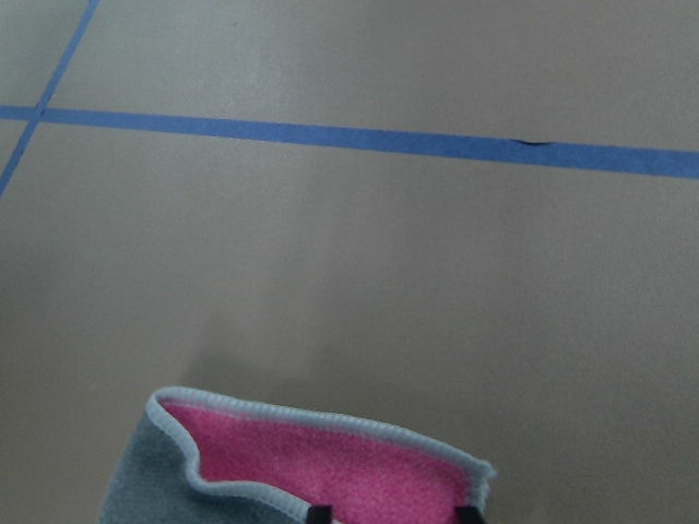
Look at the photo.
**Depth to the surface at column 508, row 171, please. I need it in centimeters.**
around 19.2 cm

**Guess how far the surface at column 265, row 163 is from the lens. I need it in centimeters.**
around 23.8 cm

**Estimate the distance from the camera to the surface at column 288, row 235. I need it in centimeters.**
around 22.0 cm

**What distance separates the surface at column 307, row 183 from the camera? I need it in centimeters.**
around 22.5 cm

